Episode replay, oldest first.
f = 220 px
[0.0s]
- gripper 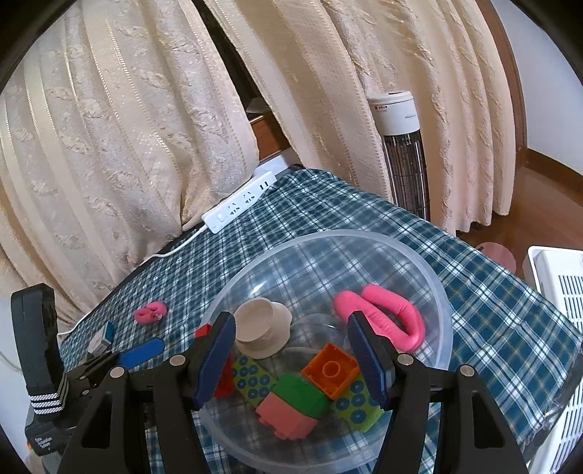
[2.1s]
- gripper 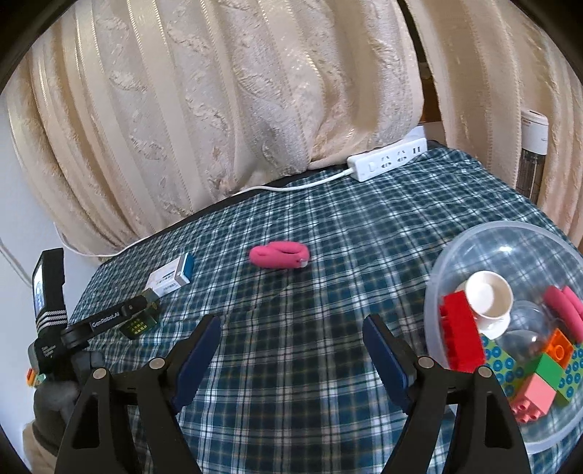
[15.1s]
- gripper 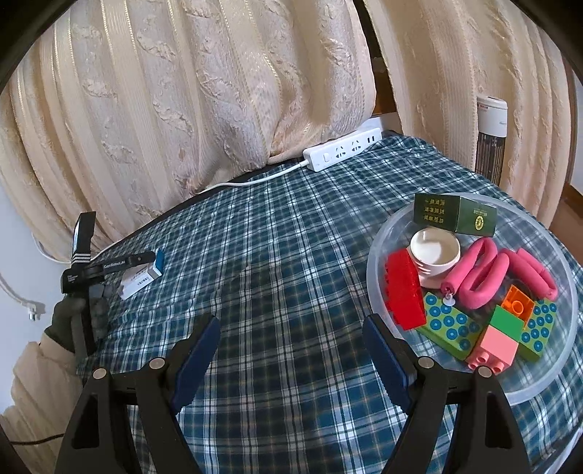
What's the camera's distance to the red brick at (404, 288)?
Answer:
The red brick at (404, 288) sits about 0.143 metres away.
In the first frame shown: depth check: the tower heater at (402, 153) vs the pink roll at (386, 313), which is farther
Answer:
The tower heater is the farther one.
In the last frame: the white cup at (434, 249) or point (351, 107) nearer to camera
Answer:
Looks like the white cup at (434, 249).
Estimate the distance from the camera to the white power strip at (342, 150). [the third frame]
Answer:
The camera is 0.406 metres from the white power strip at (342, 150).
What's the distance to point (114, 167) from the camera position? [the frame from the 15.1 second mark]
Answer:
Around 0.397 metres.
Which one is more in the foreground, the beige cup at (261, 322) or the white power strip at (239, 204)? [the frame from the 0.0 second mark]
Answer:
The closer one is the beige cup.
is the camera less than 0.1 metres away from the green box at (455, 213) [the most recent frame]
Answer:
no
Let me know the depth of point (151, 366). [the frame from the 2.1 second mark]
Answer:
About 0.066 metres.
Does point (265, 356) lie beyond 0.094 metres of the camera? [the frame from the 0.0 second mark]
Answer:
yes
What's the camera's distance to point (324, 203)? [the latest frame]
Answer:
Roughly 0.327 metres.
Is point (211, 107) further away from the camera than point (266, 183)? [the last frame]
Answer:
no
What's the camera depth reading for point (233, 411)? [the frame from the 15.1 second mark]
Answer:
Depth: 0.153 metres.
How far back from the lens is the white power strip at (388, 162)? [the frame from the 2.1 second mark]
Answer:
Approximately 0.370 metres.
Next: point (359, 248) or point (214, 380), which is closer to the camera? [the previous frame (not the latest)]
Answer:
It looks like point (214, 380) is nearer.
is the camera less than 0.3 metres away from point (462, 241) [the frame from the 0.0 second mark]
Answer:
yes
